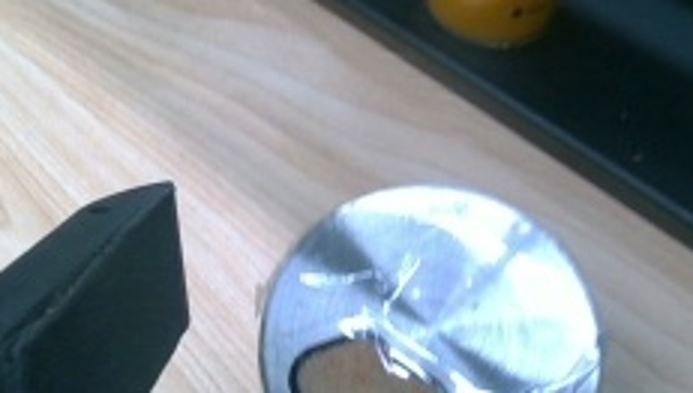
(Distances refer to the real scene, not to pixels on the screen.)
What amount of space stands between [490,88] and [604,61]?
0.164 feet

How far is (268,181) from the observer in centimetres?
23.8

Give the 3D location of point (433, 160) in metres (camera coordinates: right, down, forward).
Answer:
(0.033, -0.013, 0.240)

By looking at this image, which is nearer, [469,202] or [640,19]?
[469,202]

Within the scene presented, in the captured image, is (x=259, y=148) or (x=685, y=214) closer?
(x=685, y=214)

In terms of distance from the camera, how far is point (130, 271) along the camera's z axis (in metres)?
0.082

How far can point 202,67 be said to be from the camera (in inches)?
10.65

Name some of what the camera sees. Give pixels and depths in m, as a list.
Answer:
- bench (1, 118): 0.261 m
- small jar (430, 349): 0.102 m

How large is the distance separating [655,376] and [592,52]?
0.424 ft

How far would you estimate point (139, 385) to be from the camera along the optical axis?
0.277 feet

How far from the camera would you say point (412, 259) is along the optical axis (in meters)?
0.109

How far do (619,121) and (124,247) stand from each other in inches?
7.92

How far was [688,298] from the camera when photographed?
200 millimetres

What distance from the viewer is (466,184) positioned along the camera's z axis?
23.3 centimetres

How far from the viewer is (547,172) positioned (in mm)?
233

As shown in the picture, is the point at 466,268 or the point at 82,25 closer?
the point at 466,268

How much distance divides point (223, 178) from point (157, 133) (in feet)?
0.113

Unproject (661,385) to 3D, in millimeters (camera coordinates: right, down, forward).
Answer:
(92, 55, 185)
